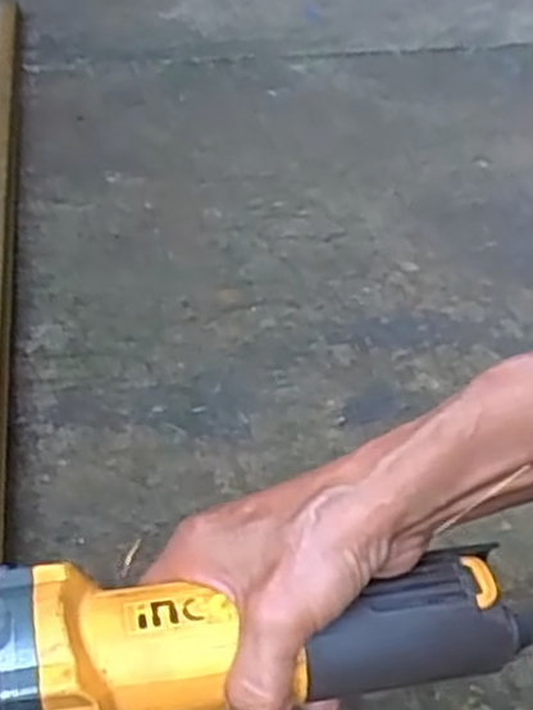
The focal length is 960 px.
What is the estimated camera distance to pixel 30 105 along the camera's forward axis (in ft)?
3.627

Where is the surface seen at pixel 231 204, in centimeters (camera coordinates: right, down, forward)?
(-3.4, -14.1, 93.5)

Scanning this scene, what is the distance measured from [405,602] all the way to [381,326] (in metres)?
0.408

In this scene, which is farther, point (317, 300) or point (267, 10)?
point (267, 10)

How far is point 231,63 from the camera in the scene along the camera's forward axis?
1.227 meters

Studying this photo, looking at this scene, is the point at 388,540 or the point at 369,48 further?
the point at 369,48

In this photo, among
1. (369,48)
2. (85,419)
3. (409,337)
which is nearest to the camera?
(85,419)

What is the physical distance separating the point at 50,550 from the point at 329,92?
2.499 feet

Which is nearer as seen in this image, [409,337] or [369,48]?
[409,337]

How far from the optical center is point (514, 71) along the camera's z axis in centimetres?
128.3

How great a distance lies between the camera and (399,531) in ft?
1.217

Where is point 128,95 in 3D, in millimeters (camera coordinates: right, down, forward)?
(-159, -296, 1141)

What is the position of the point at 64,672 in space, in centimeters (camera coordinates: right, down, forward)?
(-7.5, 11.8, 34.6)

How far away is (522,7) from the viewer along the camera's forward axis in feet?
4.836

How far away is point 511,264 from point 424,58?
20.74 inches

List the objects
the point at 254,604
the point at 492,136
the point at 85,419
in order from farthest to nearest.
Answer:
the point at 492,136
the point at 85,419
the point at 254,604

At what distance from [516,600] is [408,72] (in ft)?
2.786

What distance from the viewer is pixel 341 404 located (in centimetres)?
70.0

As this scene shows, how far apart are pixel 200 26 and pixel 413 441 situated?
1103mm

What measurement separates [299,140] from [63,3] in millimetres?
517

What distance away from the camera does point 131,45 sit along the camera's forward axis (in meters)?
1.253

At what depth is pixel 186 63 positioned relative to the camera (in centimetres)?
121.8

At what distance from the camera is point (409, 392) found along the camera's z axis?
0.717 meters
